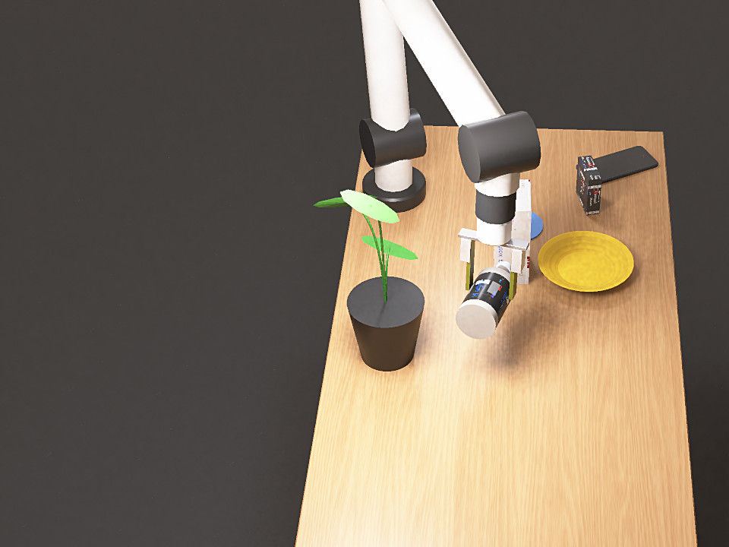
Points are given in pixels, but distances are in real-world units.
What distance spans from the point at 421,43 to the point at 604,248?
0.575 meters

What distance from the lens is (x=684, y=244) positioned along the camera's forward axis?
13.062ft

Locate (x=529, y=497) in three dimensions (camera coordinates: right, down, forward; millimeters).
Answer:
(260, 354, 2458)

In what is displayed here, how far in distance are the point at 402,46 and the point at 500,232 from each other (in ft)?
1.693

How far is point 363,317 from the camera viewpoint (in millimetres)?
2618

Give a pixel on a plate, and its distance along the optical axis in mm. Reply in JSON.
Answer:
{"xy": [585, 260], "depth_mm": 2890}

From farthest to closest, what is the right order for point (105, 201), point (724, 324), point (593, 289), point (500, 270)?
point (105, 201) → point (724, 324) → point (593, 289) → point (500, 270)

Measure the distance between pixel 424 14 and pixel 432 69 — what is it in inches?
4.45

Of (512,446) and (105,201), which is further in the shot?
(105,201)

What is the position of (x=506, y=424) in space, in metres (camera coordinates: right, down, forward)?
(0.235, 0.250, 2.583)

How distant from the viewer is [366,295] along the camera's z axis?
2662 millimetres

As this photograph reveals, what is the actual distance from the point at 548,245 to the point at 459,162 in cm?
33.4

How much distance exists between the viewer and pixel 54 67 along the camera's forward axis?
4733mm

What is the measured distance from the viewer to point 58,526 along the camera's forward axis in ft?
10.933

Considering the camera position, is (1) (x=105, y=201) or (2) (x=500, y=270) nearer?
(2) (x=500, y=270)

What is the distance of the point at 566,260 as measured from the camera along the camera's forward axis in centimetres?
289.2

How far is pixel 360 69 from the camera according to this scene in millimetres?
4663

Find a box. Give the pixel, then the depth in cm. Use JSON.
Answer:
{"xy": [588, 184], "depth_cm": 295.3}

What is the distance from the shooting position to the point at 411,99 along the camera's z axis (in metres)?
4.532
